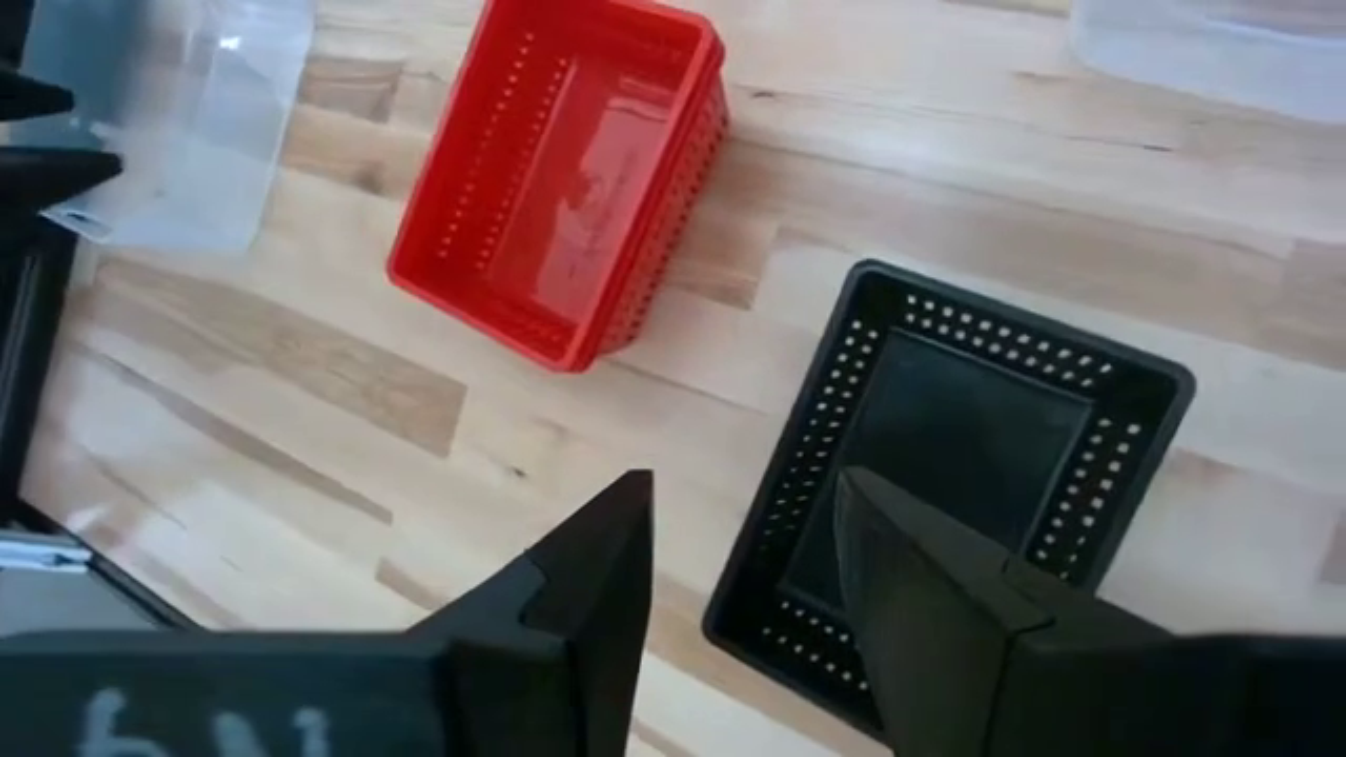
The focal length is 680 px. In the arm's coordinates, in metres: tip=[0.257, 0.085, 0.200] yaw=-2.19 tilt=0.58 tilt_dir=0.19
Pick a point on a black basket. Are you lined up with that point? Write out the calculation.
Black basket: pixel (945, 474)
Spot straight below the gripper: (899, 435)
Offset right in the picture ≈ 0.019 m
Offset up in the picture ≈ -0.017 m
Picture right, in the arm's axes = (cos(yaw), sin(yaw)) = (cos(-2.19), sin(-2.19)) = (-0.580, -0.814)
Picture up, in the arm's axes = (-sin(yaw), cos(yaw)) = (0.814, -0.580)
Move = offset right × picture right + offset up × picture up = 0.019 × (-0.580, -0.814) + (-0.017) × (0.814, -0.580) = (-0.025, -0.006) m
Goal = tip + move = (0.257, 0.085) + (-0.025, -0.006) = (0.232, 0.079) m
Length of the move = √((-0.025)² + (-0.006)²) = 0.026 m
Lined up (within 0.02 m)? 0.026 ≥ 0.02, so no
